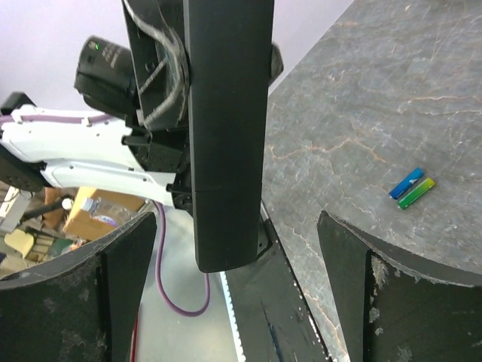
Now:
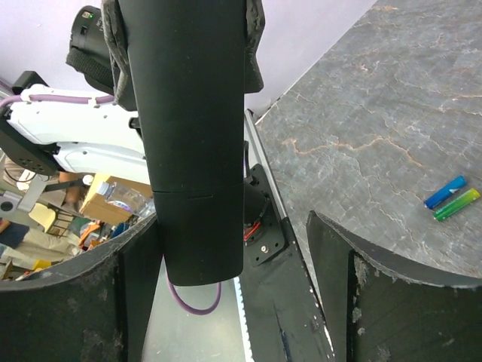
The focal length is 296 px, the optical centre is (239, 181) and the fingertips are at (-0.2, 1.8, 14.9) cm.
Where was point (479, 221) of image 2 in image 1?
[435, 206]
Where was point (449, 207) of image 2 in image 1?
[410, 196]
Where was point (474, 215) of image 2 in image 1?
[431, 201]
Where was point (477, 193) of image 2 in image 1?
[432, 181]
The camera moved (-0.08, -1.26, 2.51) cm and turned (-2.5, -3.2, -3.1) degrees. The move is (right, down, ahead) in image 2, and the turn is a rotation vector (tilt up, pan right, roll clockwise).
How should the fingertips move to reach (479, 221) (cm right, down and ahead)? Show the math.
Same point in image 1: (435, 206)
Lens distortion: small
With the camera's turn undone = (435, 206) rotated by (2.5, 3.2, 3.1) degrees = (458, 205)
Parallax in x = 458 - 479 = -21 px
Pixels from centre = 458 - 239 = 219 px
Depth = (focal length * move right - pixels from centre * move ahead) / parallax = (296 * (-0.08) - 219 * 2.51) / (-21) = (-23.68 - 549.69) / (-21) = -573.37 / (-21) = 27.3 cm
Right of the camera ≈ 22.5 cm
Down from the camera ≈ 3.7 cm
Offset = (right, down, depth) - fingertips = (22.5, 3.7, 27.3) - (-0.2, 1.8, 14.9) = (22.7, 1.9, 12.4) cm
If I closed now, would that point be between the fingertips? no
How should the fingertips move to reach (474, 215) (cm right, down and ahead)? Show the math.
Same point in image 1: (431, 201)
Lens distortion: small
With the camera's turn undone = (431, 201) rotated by (2.5, 3.2, 3.1) degrees = (454, 200)
Parallax in x = 454 - 474 = -20 px
Pixels from centre = 454 - 239 = 215 px
Depth = (focal length * move right - pixels from centre * move ahead) / parallax = (296 * (-0.08) - 215 * 2.51) / (-20) = (-23.68 - 539.65) / (-20) = -563.33 / (-20) = 28.2 cm
Right of the camera ≈ 22.7 cm
Down from the camera ≈ 3.3 cm
Offset = (right, down, depth) - fingertips = (22.7, 3.3, 28.2) - (-0.2, 1.8, 14.9) = (22.9, 1.5, 13.3) cm
If I closed now, would that point be between the fingertips? no
